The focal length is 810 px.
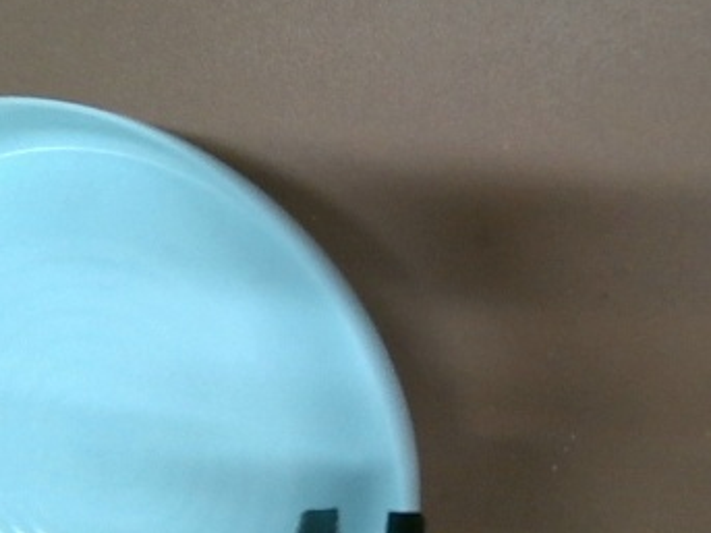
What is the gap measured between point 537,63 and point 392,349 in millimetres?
83

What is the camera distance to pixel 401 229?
209 millimetres

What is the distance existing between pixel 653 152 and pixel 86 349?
0.519ft

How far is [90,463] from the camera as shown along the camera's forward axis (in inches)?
9.02

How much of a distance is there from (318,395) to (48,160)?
0.302ft

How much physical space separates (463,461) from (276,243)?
7.9 cm

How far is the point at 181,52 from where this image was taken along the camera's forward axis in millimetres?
207

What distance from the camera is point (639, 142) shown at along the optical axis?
0.196 meters

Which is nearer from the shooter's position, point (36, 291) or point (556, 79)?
point (556, 79)

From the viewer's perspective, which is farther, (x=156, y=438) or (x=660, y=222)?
(x=156, y=438)

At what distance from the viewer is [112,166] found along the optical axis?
211mm

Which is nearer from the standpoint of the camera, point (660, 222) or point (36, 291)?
point (660, 222)

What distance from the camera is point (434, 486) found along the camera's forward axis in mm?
223

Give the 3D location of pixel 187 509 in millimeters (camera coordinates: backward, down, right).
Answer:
(-225, 67, -46)

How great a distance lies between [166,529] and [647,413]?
0.137 metres

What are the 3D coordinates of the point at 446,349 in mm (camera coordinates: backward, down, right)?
(-214, 22, 25)

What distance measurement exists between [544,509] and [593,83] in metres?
0.116

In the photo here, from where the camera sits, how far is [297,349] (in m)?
0.210

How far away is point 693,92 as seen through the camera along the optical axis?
192mm

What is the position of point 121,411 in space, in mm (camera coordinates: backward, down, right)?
(-224, 40, -64)

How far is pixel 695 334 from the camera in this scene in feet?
0.669
